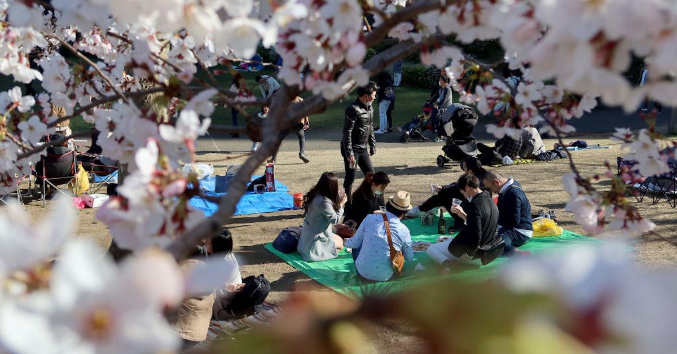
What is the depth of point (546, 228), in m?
6.602
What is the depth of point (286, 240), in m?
6.352
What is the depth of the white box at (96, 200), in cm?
812.5
